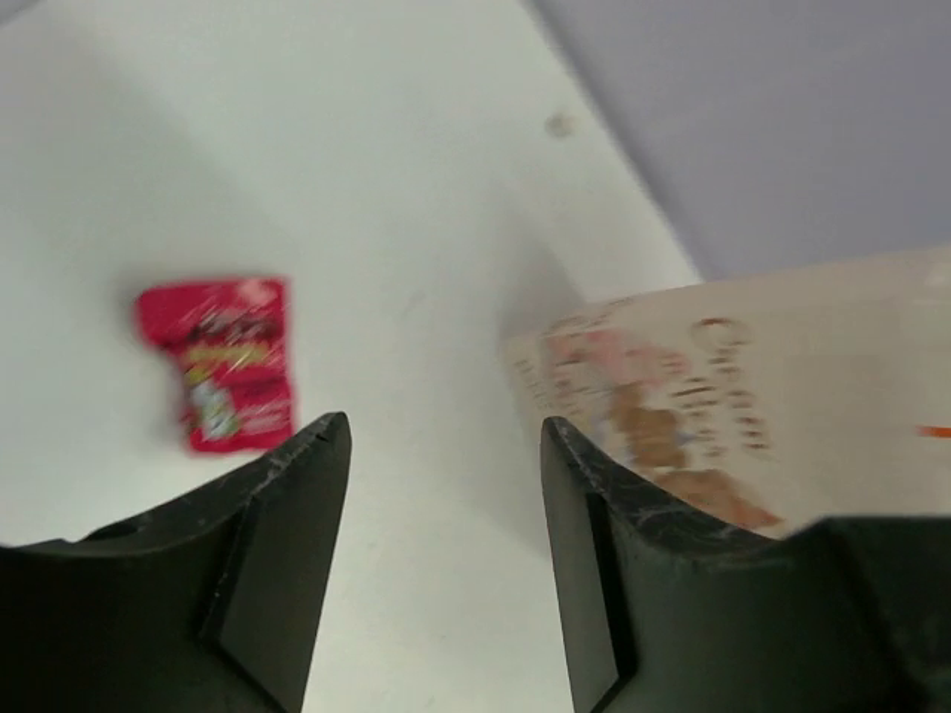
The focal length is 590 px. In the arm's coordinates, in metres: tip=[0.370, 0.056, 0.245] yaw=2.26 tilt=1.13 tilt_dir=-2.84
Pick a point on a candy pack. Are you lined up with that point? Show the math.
Candy pack: pixel (219, 327)
Going straight down, the gripper lands at: (209, 423)
Offset right in the picture ~ 0.004 m
Offset up in the picture ~ 0.054 m
Picture right, in the arm's axes = (cos(yaw), sin(yaw)) = (cos(2.26), sin(2.26)) = (-0.636, 0.772)
Picture up, in the arm's axes = (-sin(yaw), cos(yaw)) = (-0.772, -0.636)
Move = offset right * picture right + offset up * picture up = 0.004 * (-0.636, 0.772) + 0.054 * (-0.772, -0.636) = (-0.044, -0.031) m
Target = tip + move = (0.370, 0.056) + (-0.044, -0.031) = (0.326, 0.025) m
Length of the move = sqrt((-0.044)**2 + (-0.031)**2) = 0.054 m
Lined up (within 0.02 m)? 0.054 >= 0.02, so no
